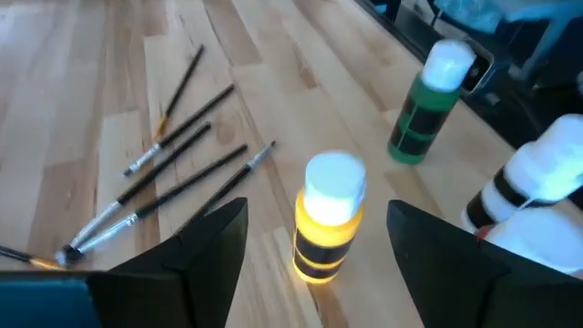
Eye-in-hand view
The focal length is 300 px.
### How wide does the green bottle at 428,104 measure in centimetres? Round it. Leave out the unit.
3

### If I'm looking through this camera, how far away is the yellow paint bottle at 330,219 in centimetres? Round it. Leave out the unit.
13

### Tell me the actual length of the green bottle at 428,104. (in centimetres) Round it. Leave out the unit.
10

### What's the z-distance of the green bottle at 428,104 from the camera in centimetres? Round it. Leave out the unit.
21

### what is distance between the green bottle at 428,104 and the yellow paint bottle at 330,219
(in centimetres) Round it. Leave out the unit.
13

